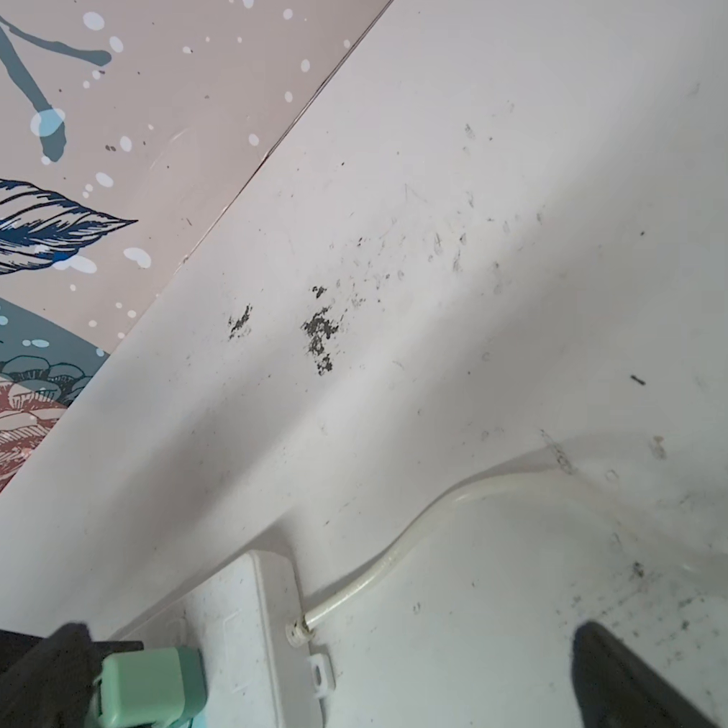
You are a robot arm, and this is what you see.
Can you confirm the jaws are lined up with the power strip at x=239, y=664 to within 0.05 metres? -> No
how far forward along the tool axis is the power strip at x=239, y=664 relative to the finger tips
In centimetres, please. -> Roughly 7.6 centimetres
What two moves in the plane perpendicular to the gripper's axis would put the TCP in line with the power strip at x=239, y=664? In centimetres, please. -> 3.9 centimetres left and 11.9 centimetres down
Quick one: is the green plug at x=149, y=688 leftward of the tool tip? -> Yes
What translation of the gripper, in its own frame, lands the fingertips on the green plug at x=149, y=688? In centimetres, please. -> 7.3 centimetres left, 11.4 centimetres down and 6.3 centimetres forward
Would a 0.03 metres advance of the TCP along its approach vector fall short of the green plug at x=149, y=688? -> Yes
